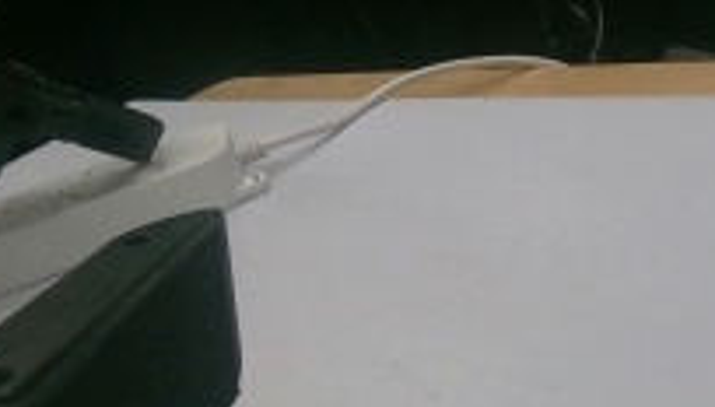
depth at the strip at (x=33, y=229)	43 cm
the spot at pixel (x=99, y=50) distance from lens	138 cm
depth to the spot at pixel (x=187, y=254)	9 cm
